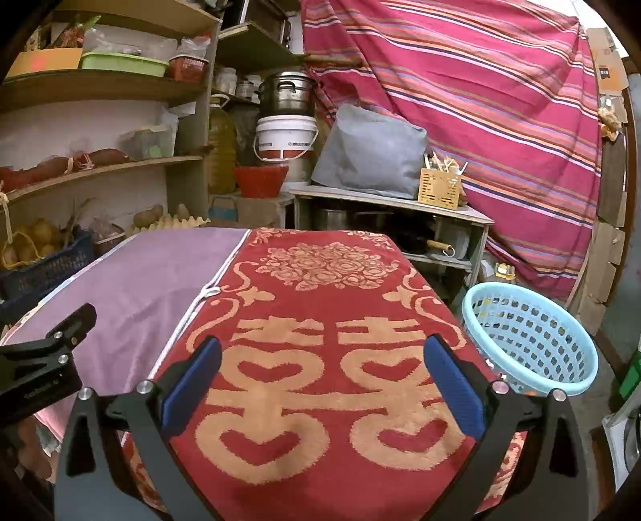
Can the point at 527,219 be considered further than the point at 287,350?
Yes

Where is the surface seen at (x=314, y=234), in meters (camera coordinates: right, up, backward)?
(-0.017, 0.067, -0.579)

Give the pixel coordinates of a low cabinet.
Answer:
(393,209)

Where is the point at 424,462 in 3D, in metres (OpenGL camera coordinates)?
(0.073, -0.141, -0.121)

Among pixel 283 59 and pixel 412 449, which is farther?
pixel 283 59

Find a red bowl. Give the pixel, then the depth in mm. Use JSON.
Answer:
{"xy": [261, 180], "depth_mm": 891}

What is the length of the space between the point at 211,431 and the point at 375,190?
92.5cm

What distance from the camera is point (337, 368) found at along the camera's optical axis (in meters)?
0.21

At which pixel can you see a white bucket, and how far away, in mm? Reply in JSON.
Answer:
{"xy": [287, 136], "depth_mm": 997}

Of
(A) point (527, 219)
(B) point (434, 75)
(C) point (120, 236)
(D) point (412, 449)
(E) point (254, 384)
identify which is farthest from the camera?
(A) point (527, 219)

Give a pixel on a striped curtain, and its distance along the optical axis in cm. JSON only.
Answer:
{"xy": [481, 100], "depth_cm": 82.6}

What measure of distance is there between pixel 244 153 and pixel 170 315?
109.6 cm

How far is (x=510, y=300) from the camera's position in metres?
0.34

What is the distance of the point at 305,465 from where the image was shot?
123 mm

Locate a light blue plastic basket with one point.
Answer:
(529, 337)

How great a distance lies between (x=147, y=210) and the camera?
2.803 ft

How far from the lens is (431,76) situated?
2.837 feet

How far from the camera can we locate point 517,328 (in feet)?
1.10

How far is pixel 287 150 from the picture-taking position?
1.02 meters

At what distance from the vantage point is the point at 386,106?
100.3 cm

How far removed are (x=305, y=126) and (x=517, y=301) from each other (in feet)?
3.45

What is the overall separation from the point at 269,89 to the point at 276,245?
0.88m
